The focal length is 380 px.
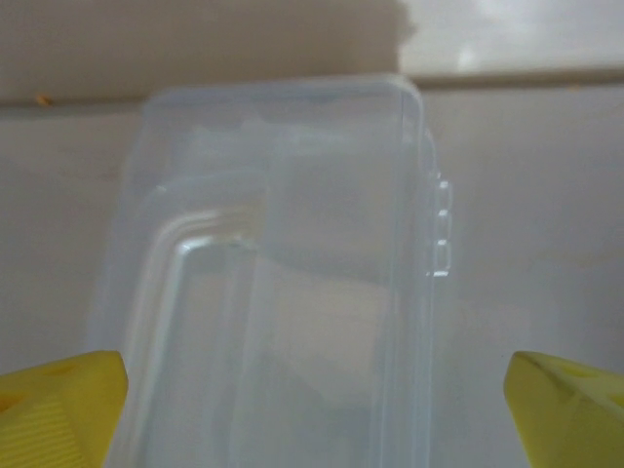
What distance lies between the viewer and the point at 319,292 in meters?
0.267

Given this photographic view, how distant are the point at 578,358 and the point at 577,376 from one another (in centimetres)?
18.1

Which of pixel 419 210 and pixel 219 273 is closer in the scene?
pixel 419 210

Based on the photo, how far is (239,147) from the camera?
0.317 metres

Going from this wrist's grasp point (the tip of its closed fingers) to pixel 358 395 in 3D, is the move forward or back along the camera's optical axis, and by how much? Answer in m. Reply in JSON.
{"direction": "forward", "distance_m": 0.146}

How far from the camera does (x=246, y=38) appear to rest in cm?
28.6

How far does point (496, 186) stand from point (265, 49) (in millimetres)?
199

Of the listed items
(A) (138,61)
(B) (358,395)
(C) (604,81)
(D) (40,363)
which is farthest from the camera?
(A) (138,61)

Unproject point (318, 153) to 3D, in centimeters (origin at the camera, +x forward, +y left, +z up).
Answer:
(29.8, -0.6, 6.2)

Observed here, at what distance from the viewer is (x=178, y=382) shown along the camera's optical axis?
0.883 ft

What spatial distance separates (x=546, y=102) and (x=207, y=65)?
26.3 cm

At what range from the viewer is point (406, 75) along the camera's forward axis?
302 millimetres

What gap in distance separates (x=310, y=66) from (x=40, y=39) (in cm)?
22.4

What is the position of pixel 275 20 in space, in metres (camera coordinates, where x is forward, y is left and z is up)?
(0.268, 0.024, 0.150)

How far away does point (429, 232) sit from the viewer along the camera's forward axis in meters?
0.261

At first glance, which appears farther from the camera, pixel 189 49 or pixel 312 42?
pixel 189 49

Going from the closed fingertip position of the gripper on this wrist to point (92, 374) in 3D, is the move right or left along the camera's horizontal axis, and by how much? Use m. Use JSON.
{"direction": "left", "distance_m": 0.048}

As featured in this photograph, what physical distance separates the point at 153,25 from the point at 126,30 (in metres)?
0.025

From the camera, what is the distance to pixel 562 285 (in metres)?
0.233

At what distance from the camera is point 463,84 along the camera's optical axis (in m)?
0.291

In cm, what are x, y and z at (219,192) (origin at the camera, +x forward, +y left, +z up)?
(30.9, 7.3, 3.3)

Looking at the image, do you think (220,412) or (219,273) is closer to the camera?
(220,412)

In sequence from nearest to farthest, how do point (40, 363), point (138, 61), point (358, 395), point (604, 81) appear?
point (358, 395)
point (604, 81)
point (40, 363)
point (138, 61)

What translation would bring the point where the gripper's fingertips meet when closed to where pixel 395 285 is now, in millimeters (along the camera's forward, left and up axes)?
(162, -56, -1)

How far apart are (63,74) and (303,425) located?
36.9 centimetres

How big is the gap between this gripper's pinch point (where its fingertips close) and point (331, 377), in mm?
165

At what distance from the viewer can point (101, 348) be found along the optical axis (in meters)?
0.293
